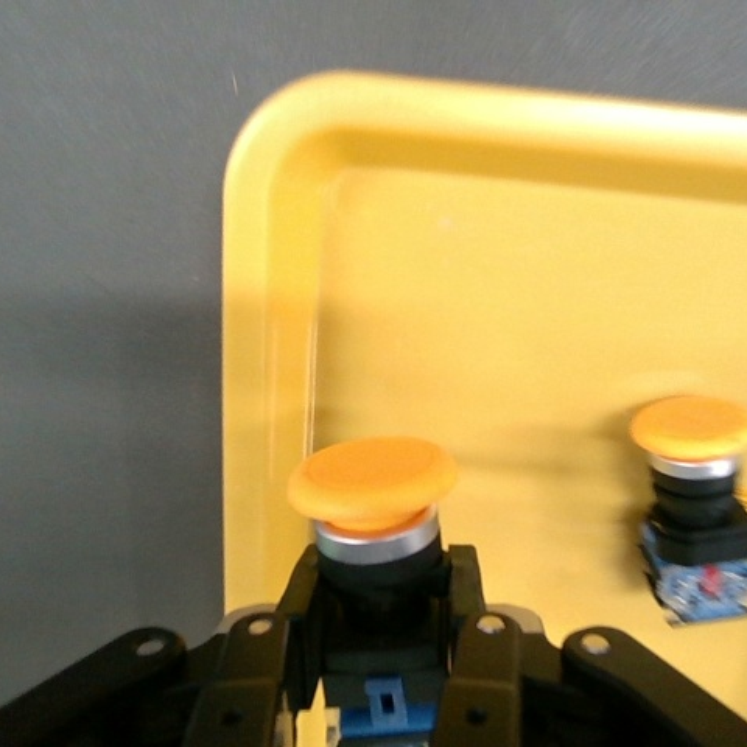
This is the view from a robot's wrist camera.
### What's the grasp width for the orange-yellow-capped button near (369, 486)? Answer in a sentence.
In reality, the orange-yellow-capped button near (369, 486) is 3.8 centimeters wide.

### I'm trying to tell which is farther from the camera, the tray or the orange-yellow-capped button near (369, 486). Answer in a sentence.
From the camera's viewpoint, the farther of the tray and the orange-yellow-capped button near (369, 486) is the tray.

